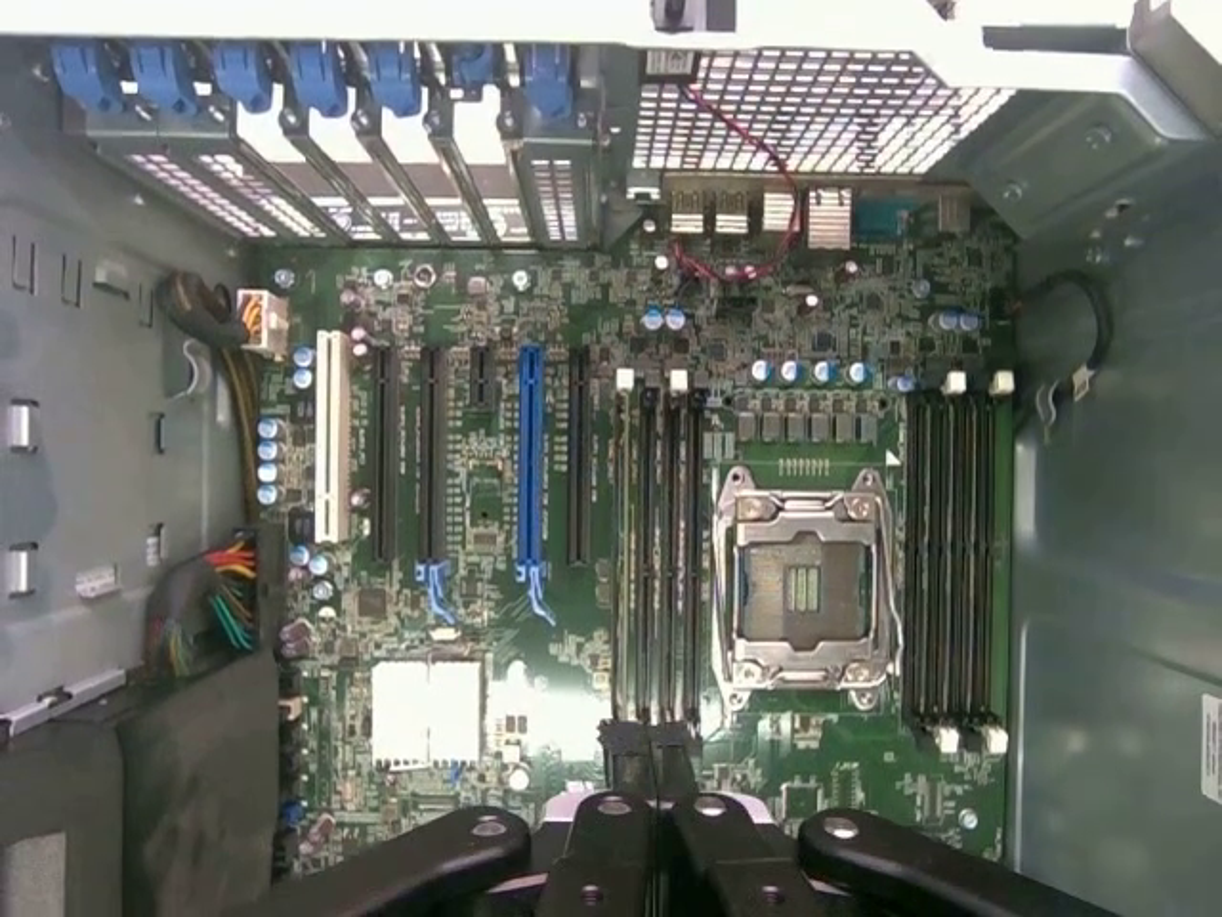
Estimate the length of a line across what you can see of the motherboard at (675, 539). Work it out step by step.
Actual span ~ 30.7 cm
Edge pixels: (290, 548), (1008, 532)
Span in pixels = sqrt((1008 - 290)**2 + (548 - 532)**2) = 718 px
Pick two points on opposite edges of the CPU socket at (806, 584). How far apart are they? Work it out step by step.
Actual span ~ 8.4 cm
Edge pixels: (806, 491), (806, 688)
Span in pixels = 688 - 491 = 197 px
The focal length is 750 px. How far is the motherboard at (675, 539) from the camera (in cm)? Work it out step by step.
Distance from the camera = focal length * actual span / span in pixels = 750 * 30.7 / 718 = 32.1 cm
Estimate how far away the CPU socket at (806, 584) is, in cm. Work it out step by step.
Distance from the camera = focal length * actual span / span in pixels = 750 * 8.4 / 197 = 32.0 cm
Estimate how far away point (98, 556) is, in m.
0.23
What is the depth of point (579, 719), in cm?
32.2
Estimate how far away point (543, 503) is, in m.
0.32
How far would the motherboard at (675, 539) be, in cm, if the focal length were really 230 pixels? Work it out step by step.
Distance from the camera = focal length * actual span / span in pixels = 230 * 30.7 / 718 = 9.8 cm
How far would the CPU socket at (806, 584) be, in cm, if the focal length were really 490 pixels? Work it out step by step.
Distance from the camera = focal length * actual span / span in pixels = 490 * 8.4 / 197 = 20.9 cm
